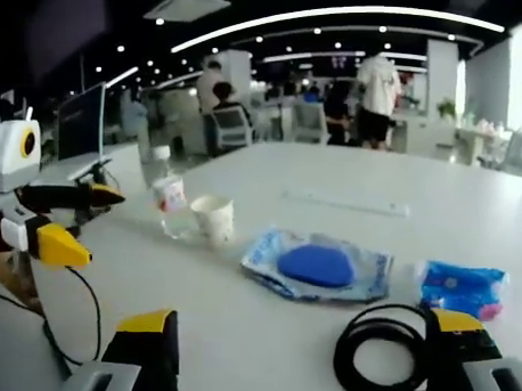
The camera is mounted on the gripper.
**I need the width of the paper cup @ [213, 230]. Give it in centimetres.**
About 6.0 cm

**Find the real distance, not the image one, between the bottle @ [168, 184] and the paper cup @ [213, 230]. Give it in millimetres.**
About 123 mm

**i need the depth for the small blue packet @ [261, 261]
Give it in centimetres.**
About 35.4 cm

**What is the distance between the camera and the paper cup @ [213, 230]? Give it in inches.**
About 14.7 in

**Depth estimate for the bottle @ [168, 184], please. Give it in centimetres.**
About 38.4 cm

